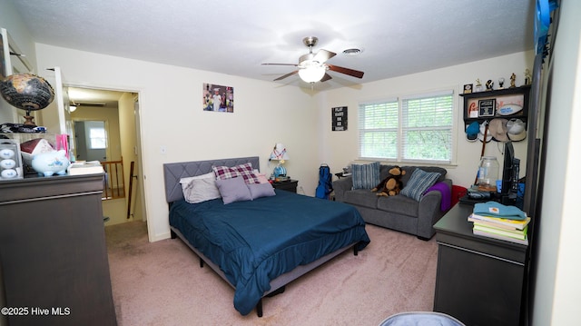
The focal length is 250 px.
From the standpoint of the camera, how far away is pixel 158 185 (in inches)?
137

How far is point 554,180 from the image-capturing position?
0.96 meters

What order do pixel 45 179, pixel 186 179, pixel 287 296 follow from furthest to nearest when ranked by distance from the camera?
pixel 186 179
pixel 287 296
pixel 45 179

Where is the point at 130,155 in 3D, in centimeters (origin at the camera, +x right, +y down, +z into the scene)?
(-329, -15, 504)

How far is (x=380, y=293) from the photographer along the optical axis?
2230mm

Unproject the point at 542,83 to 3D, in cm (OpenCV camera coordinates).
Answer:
(230, -72, 224)

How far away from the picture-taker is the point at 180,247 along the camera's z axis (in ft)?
10.7

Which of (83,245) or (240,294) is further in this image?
(240,294)

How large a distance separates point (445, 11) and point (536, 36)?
2.62ft

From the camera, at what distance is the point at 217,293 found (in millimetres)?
2275

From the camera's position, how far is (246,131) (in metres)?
4.34

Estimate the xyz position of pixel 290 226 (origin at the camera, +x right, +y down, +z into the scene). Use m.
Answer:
(0.00, 0.60, 2.33)

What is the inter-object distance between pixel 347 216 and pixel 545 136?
1744mm

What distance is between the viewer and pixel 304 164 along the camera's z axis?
5.35 meters

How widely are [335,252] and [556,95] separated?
2.12 meters

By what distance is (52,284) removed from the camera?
124 centimetres

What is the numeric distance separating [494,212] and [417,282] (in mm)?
1342

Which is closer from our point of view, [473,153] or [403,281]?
[403,281]

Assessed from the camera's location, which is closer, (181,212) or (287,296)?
(287,296)

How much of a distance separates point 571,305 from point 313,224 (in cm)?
180

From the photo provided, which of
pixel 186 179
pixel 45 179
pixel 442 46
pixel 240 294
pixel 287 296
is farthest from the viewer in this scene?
pixel 186 179

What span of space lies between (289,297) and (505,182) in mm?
1972

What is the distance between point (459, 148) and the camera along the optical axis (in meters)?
3.81
